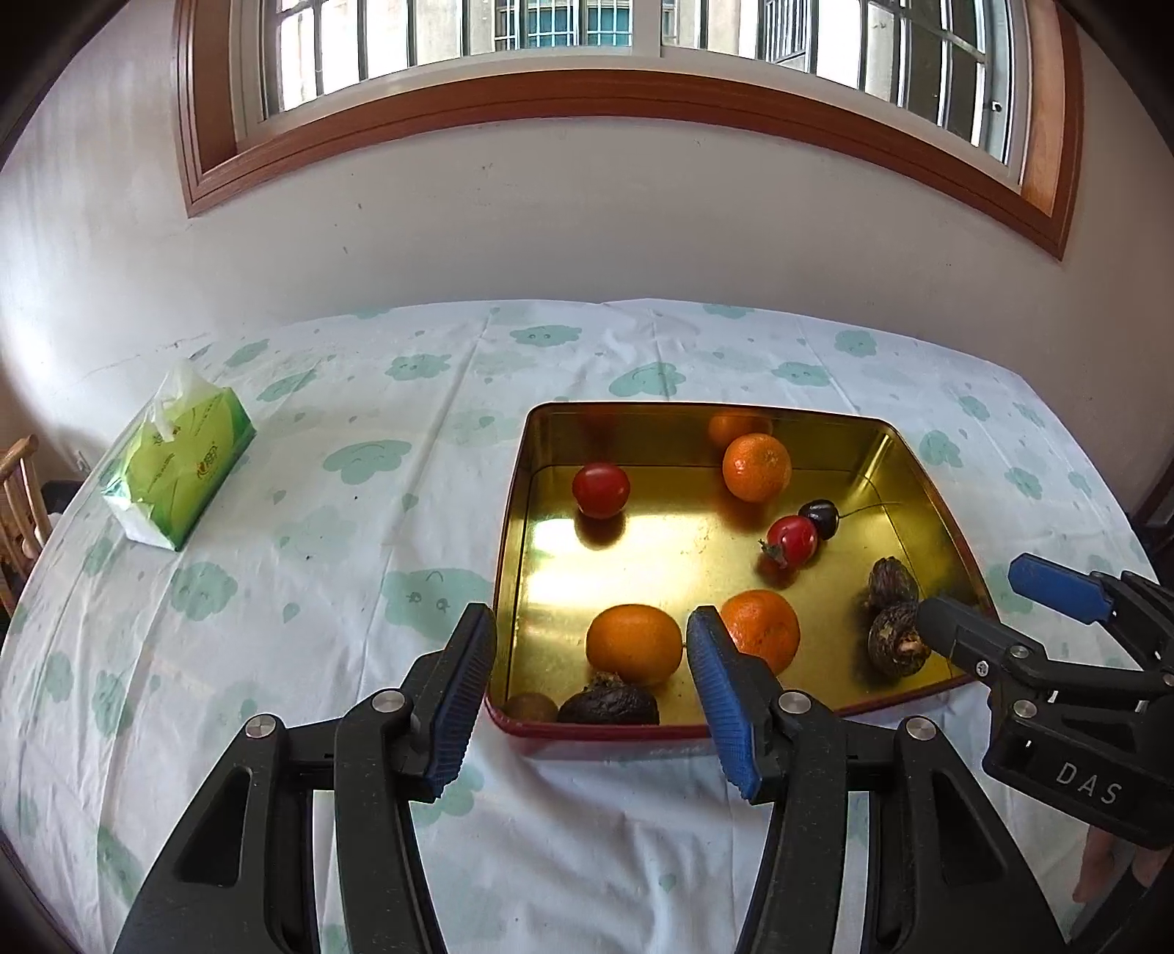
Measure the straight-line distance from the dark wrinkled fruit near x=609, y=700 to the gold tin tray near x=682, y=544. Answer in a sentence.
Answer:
I get 11.5 centimetres.
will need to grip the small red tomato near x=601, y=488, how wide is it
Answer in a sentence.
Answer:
I'd say 3.1 centimetres.
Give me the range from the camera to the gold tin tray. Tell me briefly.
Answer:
Close to 24.6 centimetres.
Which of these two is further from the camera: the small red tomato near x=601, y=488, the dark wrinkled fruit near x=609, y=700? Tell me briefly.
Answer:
Looks like the small red tomato.
